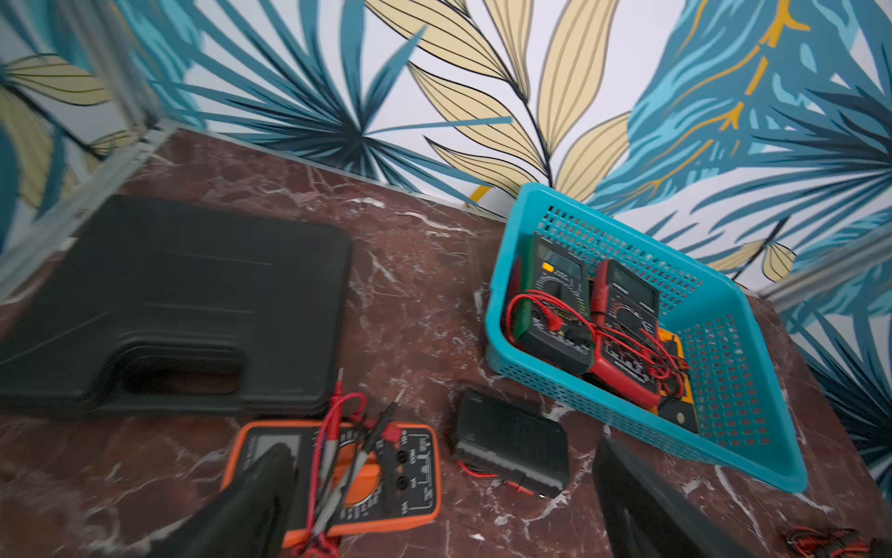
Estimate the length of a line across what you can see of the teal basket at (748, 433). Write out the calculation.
True size ≈ 35.9 cm
Edges: (495, 267), (786, 403)
Size in the image = √((786 − 495)² + (403 − 267)²) = 321 px
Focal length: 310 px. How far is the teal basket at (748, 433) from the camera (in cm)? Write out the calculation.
Distance = focal length × true size ÷ size in the image = 310 × 35.9 ÷ 321 = 34.7 cm
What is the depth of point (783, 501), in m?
0.408
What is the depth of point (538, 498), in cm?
32.8
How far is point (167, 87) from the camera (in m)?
0.444
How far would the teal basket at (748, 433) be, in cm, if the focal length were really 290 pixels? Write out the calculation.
Distance = focal length × true size ÷ size in the image = 290 × 35.9 ÷ 321 = 32.4 cm
